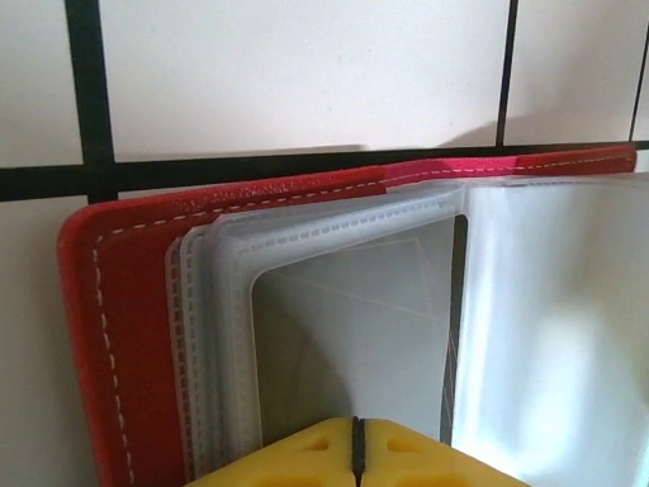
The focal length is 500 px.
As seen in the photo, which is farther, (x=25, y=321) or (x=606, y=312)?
(x=606, y=312)

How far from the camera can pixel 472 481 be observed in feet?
0.217

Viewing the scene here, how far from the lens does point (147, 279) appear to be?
2.72 inches

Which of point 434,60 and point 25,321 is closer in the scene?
point 25,321

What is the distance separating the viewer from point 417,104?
108 mm

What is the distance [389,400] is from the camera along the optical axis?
104mm

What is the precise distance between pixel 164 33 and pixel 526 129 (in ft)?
0.345

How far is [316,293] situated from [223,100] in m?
0.034

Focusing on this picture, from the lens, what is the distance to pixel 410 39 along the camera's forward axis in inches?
4.03

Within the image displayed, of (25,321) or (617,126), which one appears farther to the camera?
(617,126)

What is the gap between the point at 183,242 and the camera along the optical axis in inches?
2.76

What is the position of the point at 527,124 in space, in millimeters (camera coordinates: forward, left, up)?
(140, -58, 33)

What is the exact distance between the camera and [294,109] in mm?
87

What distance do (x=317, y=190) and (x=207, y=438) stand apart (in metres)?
0.044

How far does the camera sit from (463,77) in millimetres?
116

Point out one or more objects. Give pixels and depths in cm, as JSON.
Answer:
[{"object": "red wallet", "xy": [114, 336], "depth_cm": 6.7}]

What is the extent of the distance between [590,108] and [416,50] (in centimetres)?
9.3

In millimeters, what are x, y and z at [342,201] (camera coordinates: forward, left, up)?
(90, -3, 7)
